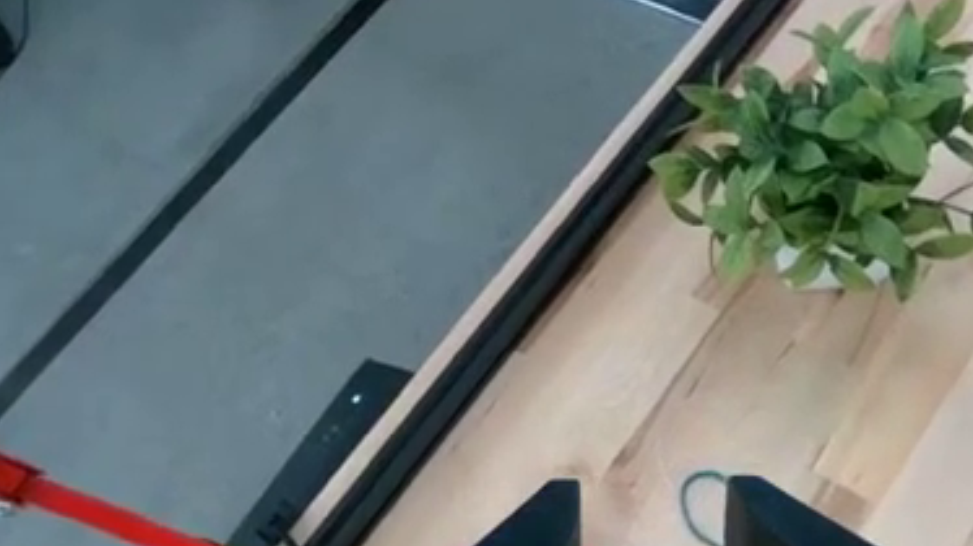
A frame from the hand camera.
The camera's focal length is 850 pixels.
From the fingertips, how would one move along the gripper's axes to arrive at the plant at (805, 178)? right 9.3 cm, up 0.6 cm, forward 30.4 cm
